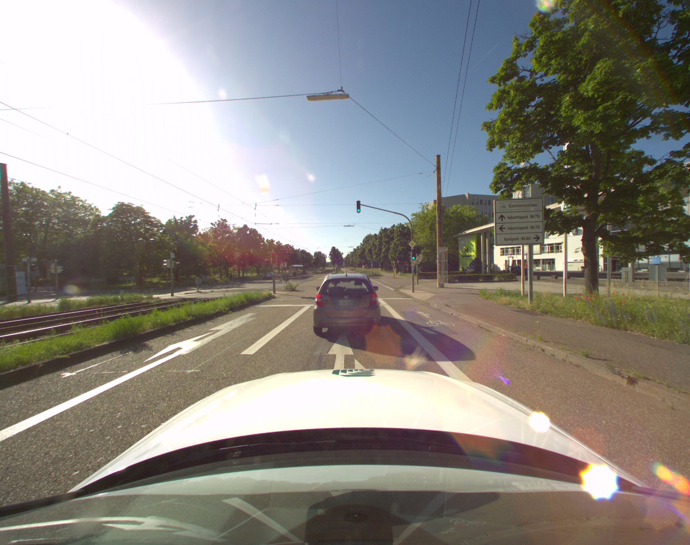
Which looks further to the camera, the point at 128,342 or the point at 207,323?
the point at 207,323

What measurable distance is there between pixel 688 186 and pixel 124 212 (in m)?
54.1

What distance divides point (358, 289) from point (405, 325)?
168cm

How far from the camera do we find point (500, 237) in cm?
1014

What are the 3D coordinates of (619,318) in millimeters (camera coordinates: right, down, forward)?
(6599, 1154, 6318)

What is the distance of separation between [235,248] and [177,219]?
15635 millimetres

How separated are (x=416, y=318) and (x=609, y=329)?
4594mm

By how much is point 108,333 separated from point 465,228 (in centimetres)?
5378

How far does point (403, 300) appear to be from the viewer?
1385 centimetres

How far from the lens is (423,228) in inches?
2329

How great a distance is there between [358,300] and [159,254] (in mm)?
44972

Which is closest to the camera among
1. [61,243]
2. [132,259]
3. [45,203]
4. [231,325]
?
[231,325]

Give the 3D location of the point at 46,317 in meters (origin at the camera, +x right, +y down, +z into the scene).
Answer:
(-11.95, 1.80, 10.18)

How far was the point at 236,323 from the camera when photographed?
26.4 ft

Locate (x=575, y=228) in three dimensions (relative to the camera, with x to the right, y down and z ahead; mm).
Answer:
(10011, -1870, 11446)

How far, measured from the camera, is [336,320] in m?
5.99

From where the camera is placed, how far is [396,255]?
55894mm

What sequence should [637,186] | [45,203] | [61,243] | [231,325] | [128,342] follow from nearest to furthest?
[128,342]
[231,325]
[637,186]
[45,203]
[61,243]

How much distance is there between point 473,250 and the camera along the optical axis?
48516mm

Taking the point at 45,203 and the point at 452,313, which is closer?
the point at 452,313

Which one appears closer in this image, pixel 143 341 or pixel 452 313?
pixel 143 341

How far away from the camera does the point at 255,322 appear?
8.17 m

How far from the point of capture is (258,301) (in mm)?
13670
